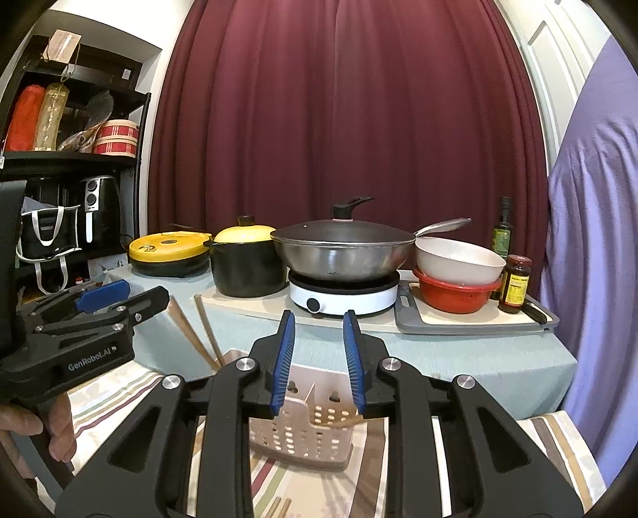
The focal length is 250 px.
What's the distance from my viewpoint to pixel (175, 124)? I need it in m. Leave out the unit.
0.944
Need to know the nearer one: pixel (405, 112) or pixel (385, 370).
pixel (385, 370)
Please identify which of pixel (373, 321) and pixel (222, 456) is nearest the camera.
pixel (222, 456)
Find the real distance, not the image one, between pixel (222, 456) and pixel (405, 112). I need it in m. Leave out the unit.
0.971
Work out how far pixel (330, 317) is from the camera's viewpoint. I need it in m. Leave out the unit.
0.498
